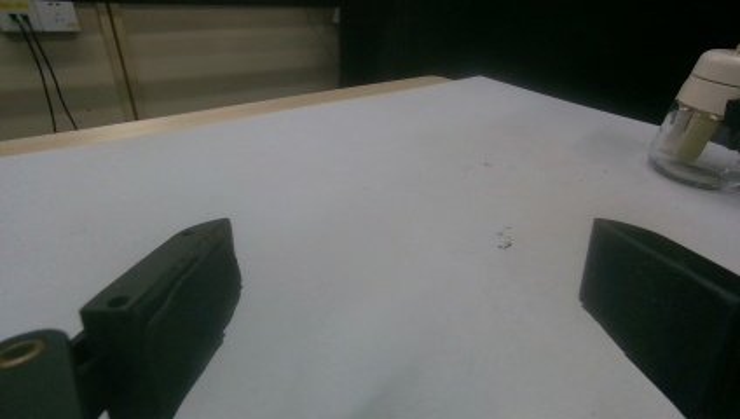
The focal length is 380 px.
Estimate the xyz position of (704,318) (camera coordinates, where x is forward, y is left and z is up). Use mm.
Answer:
(62, -55, -18)

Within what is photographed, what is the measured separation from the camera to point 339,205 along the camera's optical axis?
289mm

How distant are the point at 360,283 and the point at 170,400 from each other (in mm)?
160

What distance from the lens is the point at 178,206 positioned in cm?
26.8

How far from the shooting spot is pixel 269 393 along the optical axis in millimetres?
160

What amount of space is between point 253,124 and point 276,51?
53.72 inches

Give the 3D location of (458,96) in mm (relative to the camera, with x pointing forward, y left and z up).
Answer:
(567, -132, 169)

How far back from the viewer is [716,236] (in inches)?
11.83

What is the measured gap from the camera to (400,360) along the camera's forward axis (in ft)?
0.592

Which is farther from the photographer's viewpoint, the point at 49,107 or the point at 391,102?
the point at 49,107

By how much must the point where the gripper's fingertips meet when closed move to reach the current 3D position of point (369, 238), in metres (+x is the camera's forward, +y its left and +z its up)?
(0.144, 0.010, -0.012)

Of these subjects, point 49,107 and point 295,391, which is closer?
point 295,391

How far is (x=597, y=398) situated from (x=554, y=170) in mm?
256

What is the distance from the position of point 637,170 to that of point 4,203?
1.807 feet

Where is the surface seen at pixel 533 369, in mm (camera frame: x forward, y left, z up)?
(183, -79, -77)

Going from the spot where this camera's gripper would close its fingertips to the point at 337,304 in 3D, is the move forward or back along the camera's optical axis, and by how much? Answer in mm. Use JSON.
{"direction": "forward", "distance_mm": 92}

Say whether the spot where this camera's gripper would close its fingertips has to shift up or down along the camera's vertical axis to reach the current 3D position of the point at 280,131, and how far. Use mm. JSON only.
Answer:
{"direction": "up", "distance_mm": 88}

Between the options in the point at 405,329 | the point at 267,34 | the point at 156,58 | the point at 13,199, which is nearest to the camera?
the point at 405,329

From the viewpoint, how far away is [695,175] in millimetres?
370

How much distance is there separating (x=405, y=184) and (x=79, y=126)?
137.8 centimetres

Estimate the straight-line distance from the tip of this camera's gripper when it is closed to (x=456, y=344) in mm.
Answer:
104

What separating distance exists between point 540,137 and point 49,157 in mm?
493

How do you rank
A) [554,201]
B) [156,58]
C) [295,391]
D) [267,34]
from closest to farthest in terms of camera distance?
[295,391] < [554,201] < [156,58] < [267,34]

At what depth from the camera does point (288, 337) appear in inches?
7.30

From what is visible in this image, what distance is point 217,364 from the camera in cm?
17.0

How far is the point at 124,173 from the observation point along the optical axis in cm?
29.8

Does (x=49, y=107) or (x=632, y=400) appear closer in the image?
(x=632, y=400)
